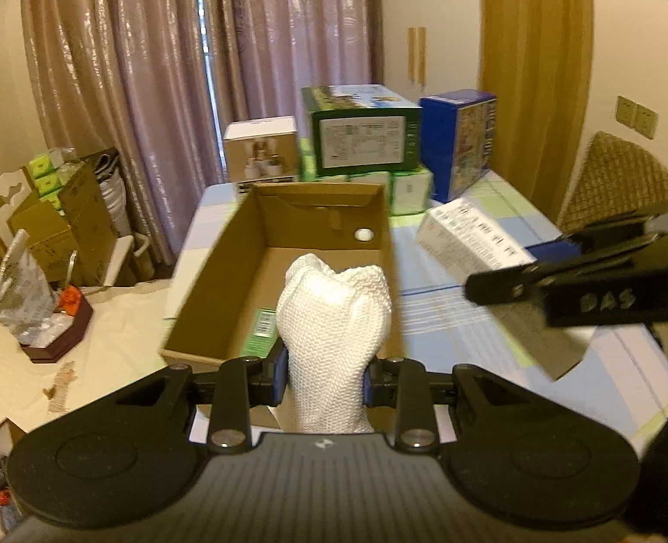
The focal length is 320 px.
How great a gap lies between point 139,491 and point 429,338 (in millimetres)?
418

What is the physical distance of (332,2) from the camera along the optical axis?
3.706 ft

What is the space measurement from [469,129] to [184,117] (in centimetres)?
131.7

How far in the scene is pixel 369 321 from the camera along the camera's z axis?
0.12 meters

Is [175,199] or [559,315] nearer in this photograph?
[559,315]

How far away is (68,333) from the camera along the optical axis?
695mm

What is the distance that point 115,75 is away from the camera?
1047mm

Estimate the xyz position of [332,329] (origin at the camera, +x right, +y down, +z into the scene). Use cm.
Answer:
(-0.1, 2.1, 11.7)

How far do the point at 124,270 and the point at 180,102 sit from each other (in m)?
0.83

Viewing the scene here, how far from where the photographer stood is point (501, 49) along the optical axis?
2.098ft

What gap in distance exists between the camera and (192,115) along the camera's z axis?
4.359 feet

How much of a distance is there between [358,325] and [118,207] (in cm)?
157.8

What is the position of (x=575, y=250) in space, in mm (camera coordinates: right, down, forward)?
(140, -11, 150)

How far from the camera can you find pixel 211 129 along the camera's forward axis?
1.39 metres

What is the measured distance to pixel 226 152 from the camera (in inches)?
21.61

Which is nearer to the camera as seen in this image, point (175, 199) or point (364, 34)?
point (364, 34)

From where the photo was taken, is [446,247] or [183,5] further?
[183,5]

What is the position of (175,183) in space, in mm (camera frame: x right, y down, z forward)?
(-832, -460, 1517)

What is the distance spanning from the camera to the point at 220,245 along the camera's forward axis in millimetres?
390

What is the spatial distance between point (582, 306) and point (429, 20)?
115.8 cm

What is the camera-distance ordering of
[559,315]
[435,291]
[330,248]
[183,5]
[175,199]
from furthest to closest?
[175,199] → [183,5] → [330,248] → [435,291] → [559,315]

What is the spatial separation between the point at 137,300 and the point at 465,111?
3.313 ft

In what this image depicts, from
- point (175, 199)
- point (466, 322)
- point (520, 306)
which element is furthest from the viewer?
point (175, 199)
